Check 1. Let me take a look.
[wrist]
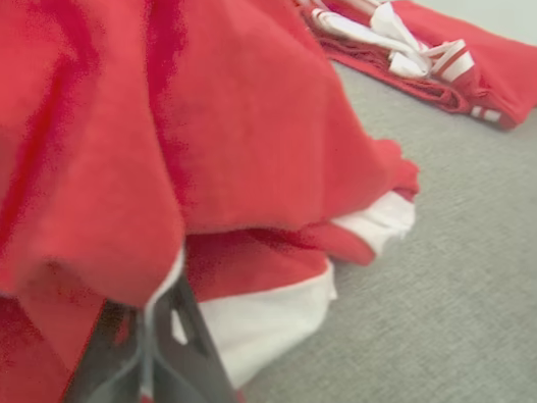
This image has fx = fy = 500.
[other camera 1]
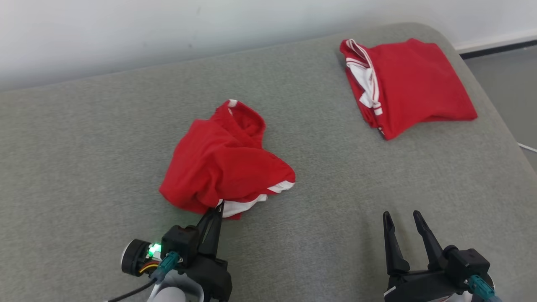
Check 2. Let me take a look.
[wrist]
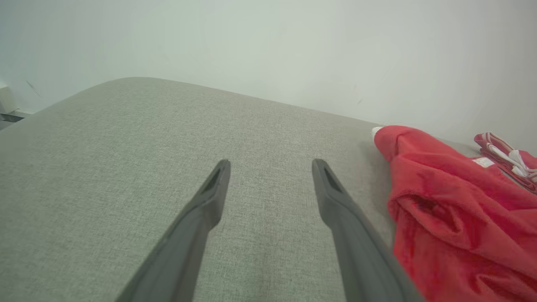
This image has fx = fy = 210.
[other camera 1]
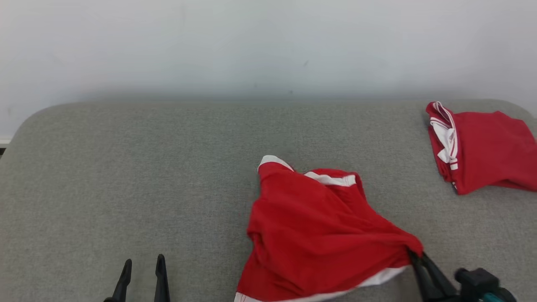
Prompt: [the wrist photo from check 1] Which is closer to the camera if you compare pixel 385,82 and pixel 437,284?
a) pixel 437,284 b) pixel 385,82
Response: a

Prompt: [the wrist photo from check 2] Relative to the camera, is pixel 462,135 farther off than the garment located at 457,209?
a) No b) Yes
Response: b

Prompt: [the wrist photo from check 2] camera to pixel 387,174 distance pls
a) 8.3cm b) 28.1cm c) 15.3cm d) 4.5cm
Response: b

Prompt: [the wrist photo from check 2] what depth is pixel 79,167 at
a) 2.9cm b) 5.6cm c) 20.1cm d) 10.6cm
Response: c

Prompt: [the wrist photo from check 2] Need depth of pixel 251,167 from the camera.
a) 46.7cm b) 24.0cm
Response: b

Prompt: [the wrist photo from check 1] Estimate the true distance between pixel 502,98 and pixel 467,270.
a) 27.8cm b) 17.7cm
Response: b

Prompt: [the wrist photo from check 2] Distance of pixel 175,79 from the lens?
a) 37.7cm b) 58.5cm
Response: b

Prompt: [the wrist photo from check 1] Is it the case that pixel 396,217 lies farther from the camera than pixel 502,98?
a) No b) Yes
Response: a

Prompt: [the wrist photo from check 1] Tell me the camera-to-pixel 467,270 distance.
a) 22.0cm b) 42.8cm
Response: a

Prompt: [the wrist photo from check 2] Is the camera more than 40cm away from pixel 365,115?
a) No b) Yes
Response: b

